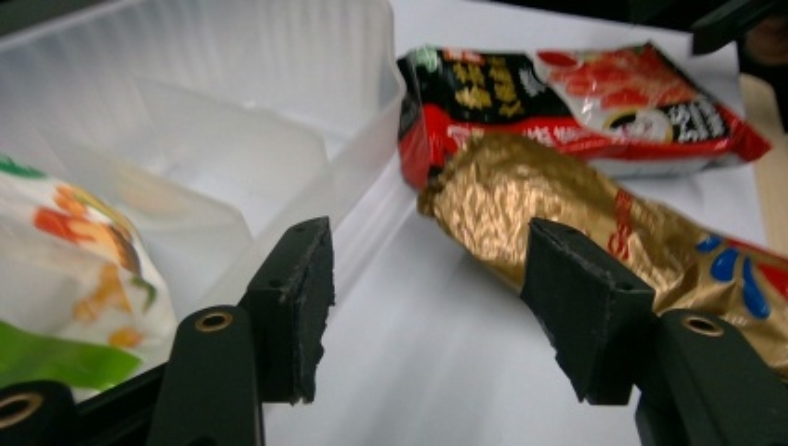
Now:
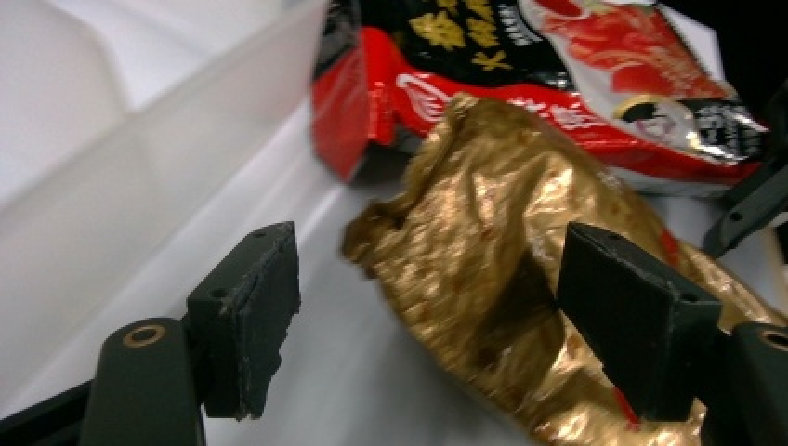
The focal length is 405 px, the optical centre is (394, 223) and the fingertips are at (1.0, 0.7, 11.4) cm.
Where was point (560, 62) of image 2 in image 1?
[559, 99]
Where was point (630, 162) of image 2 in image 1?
[612, 154]
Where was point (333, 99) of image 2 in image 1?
[411, 148]
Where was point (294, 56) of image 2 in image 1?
[389, 130]
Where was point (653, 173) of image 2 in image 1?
[632, 160]
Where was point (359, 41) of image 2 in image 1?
[421, 114]
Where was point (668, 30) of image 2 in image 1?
[657, 59]
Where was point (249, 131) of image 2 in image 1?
[365, 174]
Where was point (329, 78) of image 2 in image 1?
[409, 138]
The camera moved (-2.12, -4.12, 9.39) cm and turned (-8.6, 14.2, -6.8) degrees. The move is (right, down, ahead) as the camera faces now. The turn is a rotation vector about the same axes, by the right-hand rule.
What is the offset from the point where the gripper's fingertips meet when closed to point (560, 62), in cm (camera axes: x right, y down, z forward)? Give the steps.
In image 1: (559, 99)
Lens distortion: small
With the camera's turn undone = (559, 99) rotated by (8.6, -14.2, 6.8) degrees = (473, 55)
Disparity in x = 473 - 560 = -87 px
Pixels from centre = 473 - 394 = 79 px
Depth = (focal length · move right - pixels from centre · move ahead) / disparity = (405 · (-2.12) - 79 · 9.39) / (-87) = (-858.6 - 741.81) / (-87) = -1600.41 / (-87) = 18.4 cm
Right of the camera = (x - centre x) · depth / focal length = (560 - 394) · 18.4 / 405 = 7.5 cm
Down from the camera = (y - centre y) · depth / focal length = (62 - 223) · 18.4 / 405 = -7.3 cm
From the fingertips = (right, down, depth) - fingertips = (7.5, -7.3, 18.4) - (1.0, 0.7, 11.4) = (6.5, -8.0, 7.0) cm
If I closed now, would that point be between the fingertips? no
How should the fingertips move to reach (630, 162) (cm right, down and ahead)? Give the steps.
In image 1: (612, 154)
Lens distortion: small
With the camera's turn undone = (612, 154) rotated by (8.6, -14.2, 6.8) degrees = (510, 118)
Disparity in x = 510 - 630 = -120 px
Pixels from centre = 510 - 394 = 116 px
Depth = (focal length · move right - pixels from centre · move ahead) / disparity = (405 · (-2.12) - 116 · 9.39) / (-120) = (-858.6 - 1089.24) / (-120) = -1947.84 / (-120) = 16.2 cm
Right of the camera ≈ 9.6 cm
Down from the camera ≈ -2.5 cm
From the fingertips = (right, down, depth) - fingertips = (9.6, -2.5, 16.2) - (1.0, 0.7, 11.4) = (8.6, -3.2, 4.8) cm
If I closed now, would that point be between the fingertips? no
